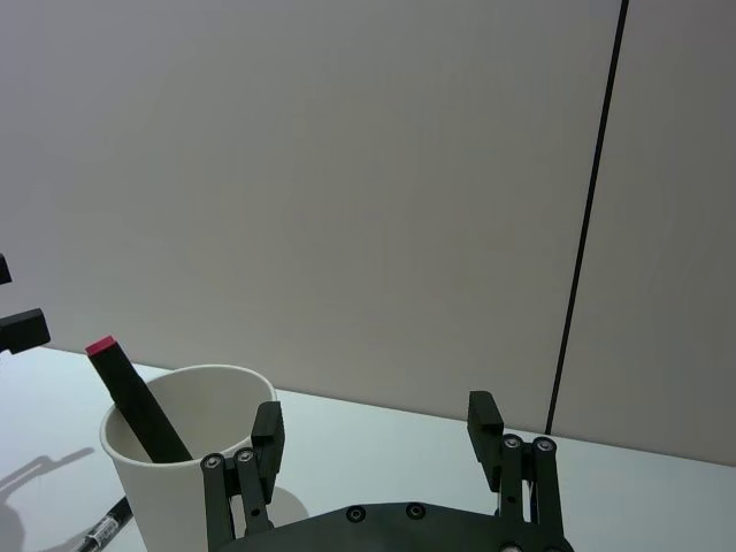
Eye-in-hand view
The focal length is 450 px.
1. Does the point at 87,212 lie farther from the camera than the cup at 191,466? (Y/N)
Y
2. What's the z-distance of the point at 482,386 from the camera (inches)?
The estimated depth of the point at 482,386 from the camera is 15.7 in.
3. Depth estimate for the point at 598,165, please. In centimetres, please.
The depth of the point at 598,165 is 31.2 cm.
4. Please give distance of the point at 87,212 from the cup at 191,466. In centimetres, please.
As the crow flies, the point at 87,212 to the cup at 191,466 is 34.0 cm.
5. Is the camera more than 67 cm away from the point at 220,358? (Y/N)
N
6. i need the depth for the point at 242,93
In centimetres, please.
The point at 242,93 lies at roughly 36.1 cm from the camera.
